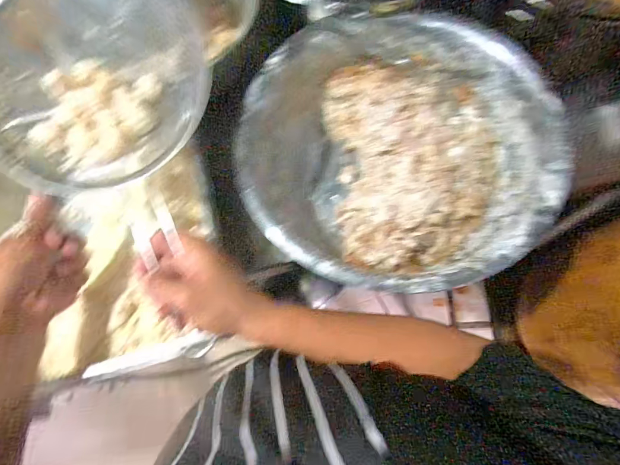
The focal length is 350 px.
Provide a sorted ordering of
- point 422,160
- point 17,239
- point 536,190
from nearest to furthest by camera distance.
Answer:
point 17,239
point 536,190
point 422,160

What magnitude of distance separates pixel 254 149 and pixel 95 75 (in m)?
0.165

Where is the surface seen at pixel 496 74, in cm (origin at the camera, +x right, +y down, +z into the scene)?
(22.8, -19.1, 42.4)

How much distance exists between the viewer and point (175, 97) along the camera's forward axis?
0.371 m

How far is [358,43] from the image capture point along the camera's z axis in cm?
47.2

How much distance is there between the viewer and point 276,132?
0.447 m

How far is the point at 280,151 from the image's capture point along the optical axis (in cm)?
45.8

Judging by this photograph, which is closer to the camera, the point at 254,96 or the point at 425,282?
the point at 425,282

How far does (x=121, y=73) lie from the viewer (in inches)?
14.15

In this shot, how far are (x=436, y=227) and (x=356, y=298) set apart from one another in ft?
0.469

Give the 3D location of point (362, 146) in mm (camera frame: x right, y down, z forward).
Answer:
(73, -117, 480)

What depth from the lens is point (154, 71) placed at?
1.197ft

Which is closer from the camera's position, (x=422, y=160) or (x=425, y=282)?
(x=425, y=282)

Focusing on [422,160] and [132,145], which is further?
[422,160]

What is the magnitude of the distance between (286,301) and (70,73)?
312 mm

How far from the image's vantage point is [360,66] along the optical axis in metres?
0.481

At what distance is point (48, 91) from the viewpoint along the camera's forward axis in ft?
1.205

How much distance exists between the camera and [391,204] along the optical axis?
41.1 centimetres

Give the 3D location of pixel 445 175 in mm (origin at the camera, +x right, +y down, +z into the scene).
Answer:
(156, -64, 394)

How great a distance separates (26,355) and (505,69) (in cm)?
56.9

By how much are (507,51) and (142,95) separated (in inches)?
16.08

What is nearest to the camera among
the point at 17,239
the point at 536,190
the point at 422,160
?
the point at 17,239

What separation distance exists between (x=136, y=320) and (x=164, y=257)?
0.108 m
